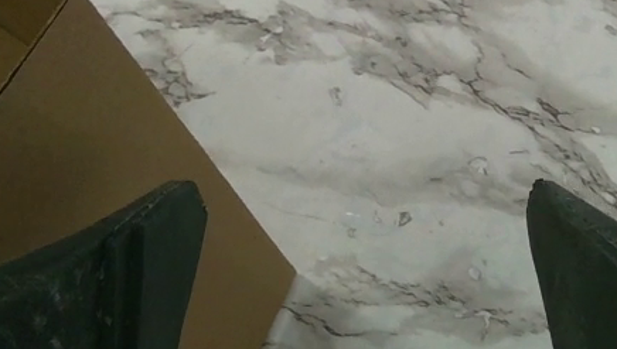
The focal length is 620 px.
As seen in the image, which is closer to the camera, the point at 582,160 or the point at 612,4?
the point at 582,160

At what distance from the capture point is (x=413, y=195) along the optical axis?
0.294m

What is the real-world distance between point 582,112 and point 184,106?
0.212 m

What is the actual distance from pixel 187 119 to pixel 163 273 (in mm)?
224

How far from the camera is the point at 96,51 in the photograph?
0.143 meters

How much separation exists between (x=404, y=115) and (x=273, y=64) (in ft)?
0.271

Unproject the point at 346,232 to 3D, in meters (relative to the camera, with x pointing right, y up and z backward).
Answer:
(0.018, -0.027, -0.295)

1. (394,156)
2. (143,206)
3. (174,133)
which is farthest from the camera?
(394,156)

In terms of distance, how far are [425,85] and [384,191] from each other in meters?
0.063

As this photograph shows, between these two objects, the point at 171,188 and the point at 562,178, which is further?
the point at 562,178

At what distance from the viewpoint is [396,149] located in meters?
0.307

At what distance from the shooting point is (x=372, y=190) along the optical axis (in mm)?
300

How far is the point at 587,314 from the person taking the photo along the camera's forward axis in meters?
0.102

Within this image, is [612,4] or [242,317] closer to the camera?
[242,317]

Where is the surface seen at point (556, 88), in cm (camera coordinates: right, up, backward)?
(12.7, 4.4, -30.0)

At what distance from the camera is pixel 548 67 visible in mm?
306

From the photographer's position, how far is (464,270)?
0.897ft

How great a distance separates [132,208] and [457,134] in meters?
0.208

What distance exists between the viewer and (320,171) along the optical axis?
0.312 m

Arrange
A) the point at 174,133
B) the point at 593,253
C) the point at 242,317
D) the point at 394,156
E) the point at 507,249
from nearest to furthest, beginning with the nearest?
the point at 593,253 < the point at 174,133 < the point at 242,317 < the point at 507,249 < the point at 394,156

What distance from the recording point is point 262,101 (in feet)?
1.110

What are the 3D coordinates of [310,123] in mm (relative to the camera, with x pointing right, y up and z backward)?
(2, 27, -325)

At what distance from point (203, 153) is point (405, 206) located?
0.427 ft
